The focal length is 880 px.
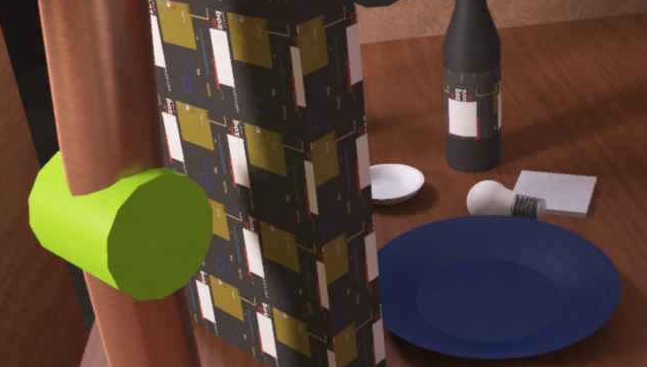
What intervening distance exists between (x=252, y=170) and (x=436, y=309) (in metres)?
0.228

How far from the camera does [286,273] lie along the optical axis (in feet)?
2.063

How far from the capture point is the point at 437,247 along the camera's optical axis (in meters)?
0.811

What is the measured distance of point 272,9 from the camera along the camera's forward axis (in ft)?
1.720

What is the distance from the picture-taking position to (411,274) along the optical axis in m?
0.783

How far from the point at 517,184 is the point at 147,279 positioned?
509 millimetres

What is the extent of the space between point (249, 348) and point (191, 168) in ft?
0.520

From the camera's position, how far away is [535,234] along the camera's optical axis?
80.4cm

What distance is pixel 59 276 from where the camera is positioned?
1516 mm

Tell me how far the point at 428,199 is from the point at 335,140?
0.369 m

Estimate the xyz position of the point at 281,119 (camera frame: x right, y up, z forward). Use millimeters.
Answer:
(-26, 41, 560)

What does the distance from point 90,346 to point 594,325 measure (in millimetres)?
415

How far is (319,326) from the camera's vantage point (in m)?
0.626

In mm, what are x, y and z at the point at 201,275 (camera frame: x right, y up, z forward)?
(-100, -75, 719)

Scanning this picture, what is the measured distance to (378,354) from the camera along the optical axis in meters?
0.667

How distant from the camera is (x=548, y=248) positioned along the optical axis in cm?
78.9

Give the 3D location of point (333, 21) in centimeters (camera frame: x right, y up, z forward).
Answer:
(0.6, 9.8, 53.7)
